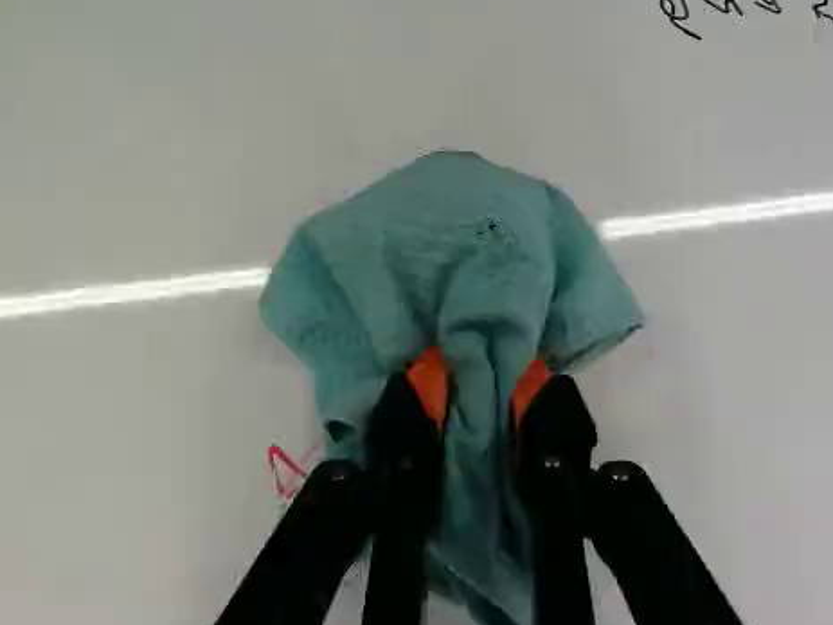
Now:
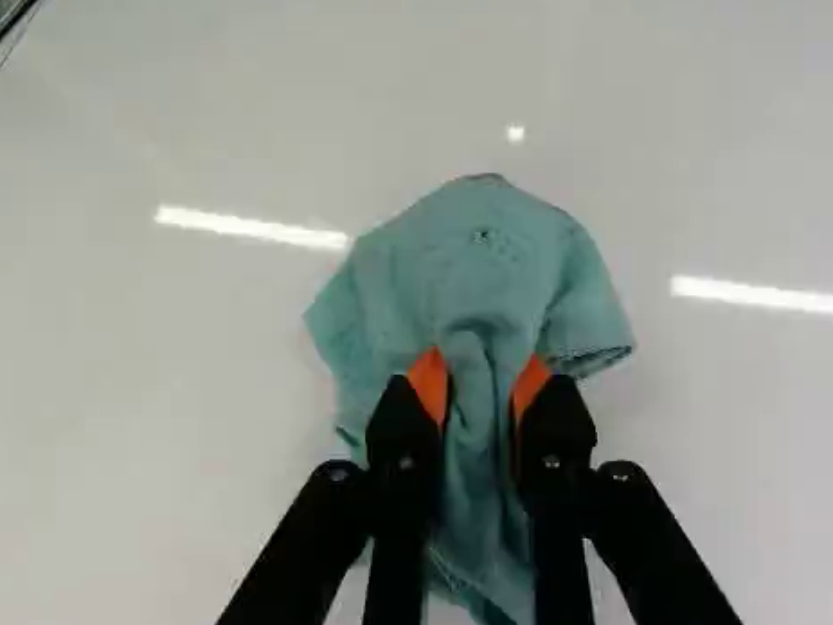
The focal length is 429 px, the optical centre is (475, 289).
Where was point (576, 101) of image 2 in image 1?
[239, 147]
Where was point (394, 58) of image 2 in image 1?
[20, 147]
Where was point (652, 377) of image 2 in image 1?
hidden
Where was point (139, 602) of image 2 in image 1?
out of view
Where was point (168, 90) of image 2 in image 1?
out of view
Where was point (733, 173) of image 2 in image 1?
hidden
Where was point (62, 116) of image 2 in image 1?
out of view
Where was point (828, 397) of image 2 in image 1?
hidden
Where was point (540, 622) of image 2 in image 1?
on the gripper
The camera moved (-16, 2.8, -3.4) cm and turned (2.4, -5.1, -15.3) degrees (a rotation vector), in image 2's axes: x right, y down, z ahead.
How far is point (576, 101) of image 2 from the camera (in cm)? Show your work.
Same point in image 1: (239, 147)
Lens distortion: small
With the camera's turn undone = (239, 147) rotated by (-2.4, 5.1, 15.3) degrees = (329, 123)
Disparity in x = 329 − 576 = -247 px
Pixels from centre = 329 − 475 = -146 px
Depth = (focal length × move right − pixels from centre × move ahead) ÷ disparity = (429 × (-16) − (-146) × (-3.4)) ÷ (-247) = (-6864 − 496.4) ÷ (-247) = -7360.4 ÷ (-247) = 29.8 cm
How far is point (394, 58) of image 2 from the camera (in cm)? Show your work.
Same point in image 1: (20, 147)
Lens distortion: too large to triangulate
Depth by eye ≈ 31.1 cm
